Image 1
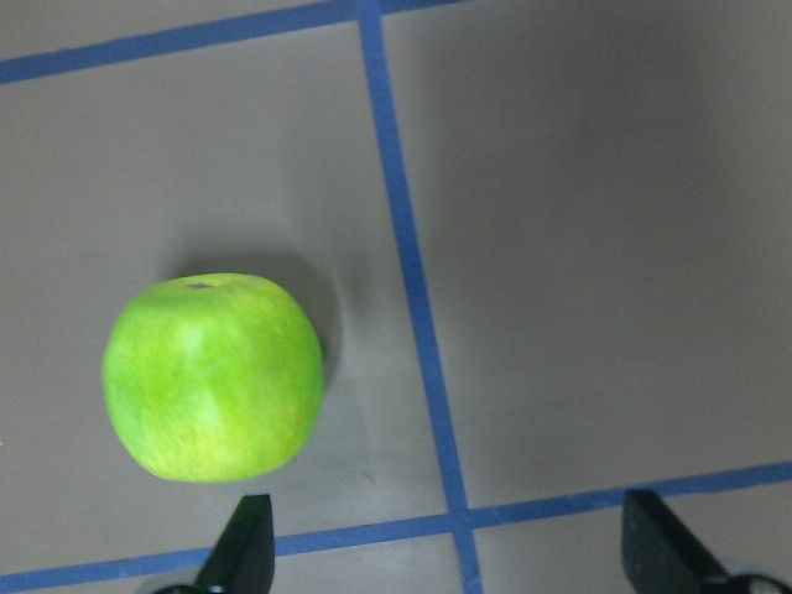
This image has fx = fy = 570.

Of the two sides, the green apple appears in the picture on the left.
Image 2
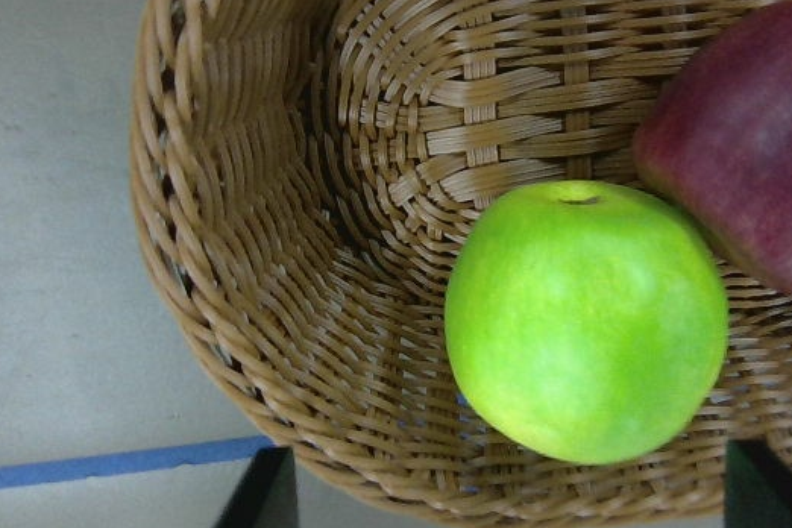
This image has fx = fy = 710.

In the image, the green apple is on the right.
